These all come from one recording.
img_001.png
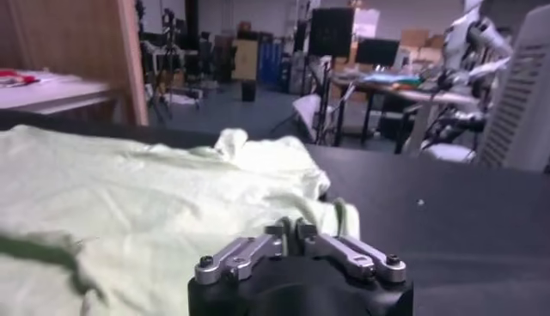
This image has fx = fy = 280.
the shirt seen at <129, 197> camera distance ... 30.3 cm.
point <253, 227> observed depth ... 27.8 cm.
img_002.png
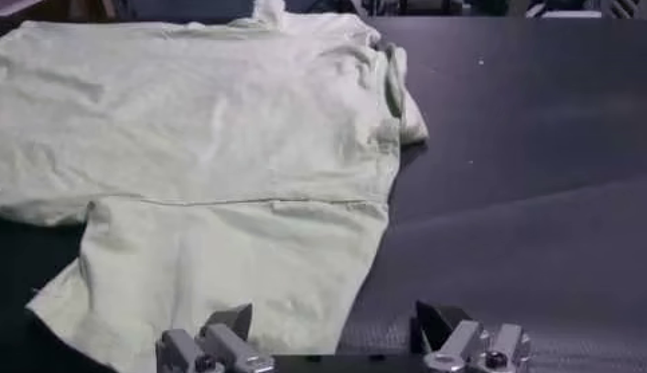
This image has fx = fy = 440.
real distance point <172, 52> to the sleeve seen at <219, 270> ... 38.3 cm.
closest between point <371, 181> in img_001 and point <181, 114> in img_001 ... Point <371, 181> in img_001.
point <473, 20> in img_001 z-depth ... 213.0 cm.
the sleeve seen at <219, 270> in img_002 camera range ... 26.0 cm.
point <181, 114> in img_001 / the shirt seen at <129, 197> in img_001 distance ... 385.6 cm.
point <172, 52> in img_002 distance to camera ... 55.1 cm.
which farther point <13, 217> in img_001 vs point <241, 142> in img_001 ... Point <241, 142> in img_001.
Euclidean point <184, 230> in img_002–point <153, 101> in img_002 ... 21.1 cm.
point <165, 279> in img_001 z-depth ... 20.6 cm.
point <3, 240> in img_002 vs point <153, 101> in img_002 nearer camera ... Point <3, 240> in img_002.
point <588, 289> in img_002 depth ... 25.3 cm.
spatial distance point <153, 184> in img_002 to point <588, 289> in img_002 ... 29.9 cm.
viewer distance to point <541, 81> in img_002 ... 48.5 cm.
